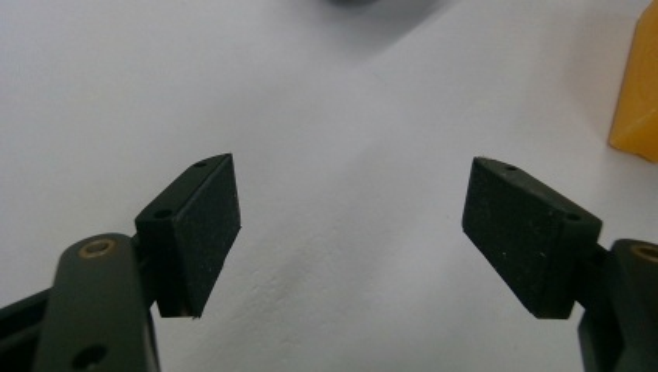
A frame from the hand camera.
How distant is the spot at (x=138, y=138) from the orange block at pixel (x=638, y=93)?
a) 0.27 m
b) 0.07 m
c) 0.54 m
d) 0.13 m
a)
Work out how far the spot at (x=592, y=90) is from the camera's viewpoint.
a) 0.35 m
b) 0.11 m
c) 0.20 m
c)
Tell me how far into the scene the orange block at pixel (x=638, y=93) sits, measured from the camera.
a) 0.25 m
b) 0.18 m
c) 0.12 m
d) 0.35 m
b)
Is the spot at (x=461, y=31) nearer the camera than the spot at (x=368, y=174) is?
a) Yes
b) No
b)
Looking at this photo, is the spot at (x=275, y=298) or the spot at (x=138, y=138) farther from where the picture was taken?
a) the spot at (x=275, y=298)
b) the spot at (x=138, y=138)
b)
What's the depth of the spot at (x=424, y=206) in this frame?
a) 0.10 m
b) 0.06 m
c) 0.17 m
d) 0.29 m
c)
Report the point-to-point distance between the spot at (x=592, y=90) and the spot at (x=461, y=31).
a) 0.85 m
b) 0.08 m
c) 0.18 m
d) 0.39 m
b)
